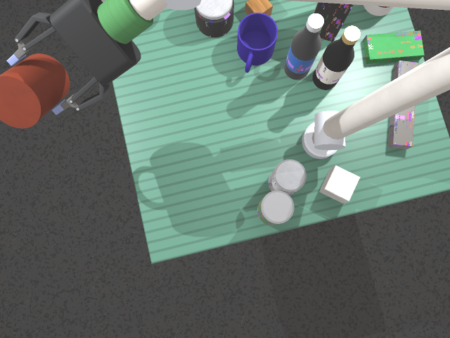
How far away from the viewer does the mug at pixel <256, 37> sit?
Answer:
42 inches.
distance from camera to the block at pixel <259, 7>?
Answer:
41 inches from the camera.
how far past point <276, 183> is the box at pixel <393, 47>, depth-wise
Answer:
It's 5 inches deeper.
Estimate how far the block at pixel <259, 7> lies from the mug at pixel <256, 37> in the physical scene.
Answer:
3 inches
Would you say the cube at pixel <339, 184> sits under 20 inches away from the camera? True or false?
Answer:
false
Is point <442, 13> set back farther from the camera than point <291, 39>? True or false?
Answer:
true
